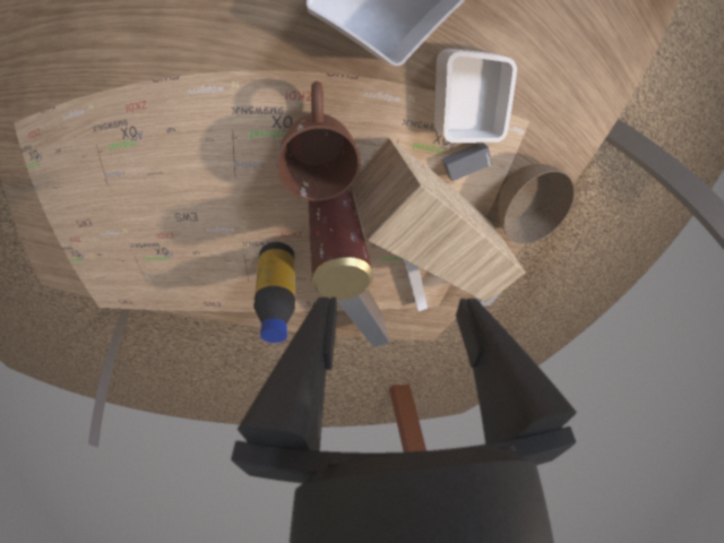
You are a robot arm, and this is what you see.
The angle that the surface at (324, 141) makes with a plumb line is 90°.
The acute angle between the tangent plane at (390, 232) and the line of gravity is 90°.
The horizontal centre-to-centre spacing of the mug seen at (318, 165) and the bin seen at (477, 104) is 17 centimeters.
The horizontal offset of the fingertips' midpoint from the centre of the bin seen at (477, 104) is 14 centimeters.
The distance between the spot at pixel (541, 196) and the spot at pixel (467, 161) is 17 centimeters.
